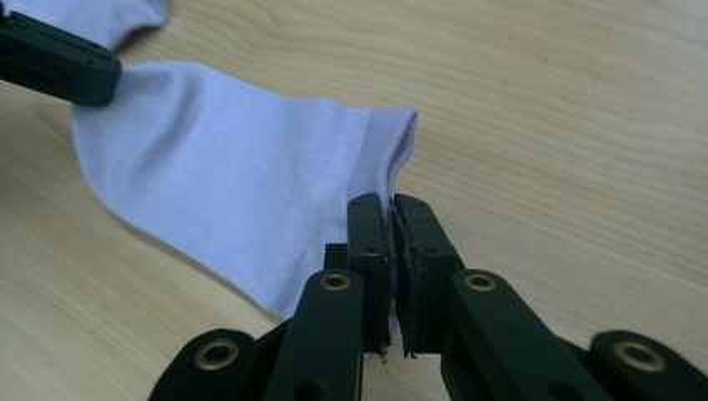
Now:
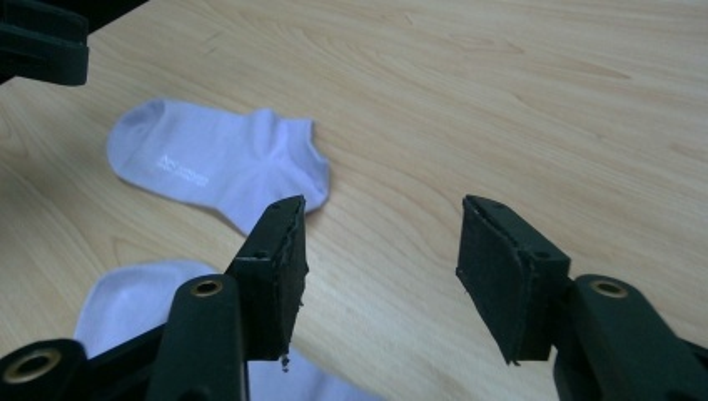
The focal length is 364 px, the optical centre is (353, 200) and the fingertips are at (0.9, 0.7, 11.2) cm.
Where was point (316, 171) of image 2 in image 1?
[158, 2]
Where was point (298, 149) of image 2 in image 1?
out of view
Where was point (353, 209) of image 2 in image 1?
[188, 26]
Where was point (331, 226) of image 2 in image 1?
[170, 40]
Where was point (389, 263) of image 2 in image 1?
[212, 56]
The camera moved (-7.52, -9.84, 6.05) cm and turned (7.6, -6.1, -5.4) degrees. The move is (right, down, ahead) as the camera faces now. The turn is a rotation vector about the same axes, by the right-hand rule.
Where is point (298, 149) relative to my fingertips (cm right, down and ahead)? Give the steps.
Same point in image 1: out of view, so can't triangulate
Estimated depth ~ 23.4 cm
Right of the camera = (x - centre x) * depth / focal length = (298 - 353) * 23.4 / 364 = -3.5 cm
Down from the camera = (y - centre y) * depth / focal length = (149 - 200) * 23.4 / 364 = -3.3 cm
Offset = (right, down, depth) - fingertips = (-3.5, -3.3, 23.4) - (0.9, 0.7, 11.2) = (-4.4, -4.0, 12.2) cm
If I closed now, would that point be between the fingertips? no
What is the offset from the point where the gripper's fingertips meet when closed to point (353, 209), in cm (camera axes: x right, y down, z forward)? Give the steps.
Same point in image 1: (188, 26)
Lens distortion: small
Without the rotation = (188, 26) rotated by (-7.6, 6.1, 5.4) degrees = (253, 76)
Disparity in y = 76 - 209 = -133 px
Pixels from centre = 76 - 200 = -124 px
Depth = (focal length * move down - pixels from centre * move ahead) / disparity = (364 * (-9.84) - (-124) * 6.05) / (-133) = (-3581.76 - (-750.2)) / (-133) = -2831.56 / (-133) = 21.3 cm
Right of the camera = (x - centre x) * depth / focal length = (353 - 353) * 21.3 / 364 = 0.0 cm
Down from the camera = (y - centre y) * depth / focal length = (209 - 200) * 21.3 / 364 = 0.5 cm
Offset = (right, down, depth) - fingertips = (0.0, 0.5, 21.3) - (0.9, 0.7, 11.2) = (-0.9, -0.2, 10.1) cm
If I closed now, would that point be between the fingertips? no
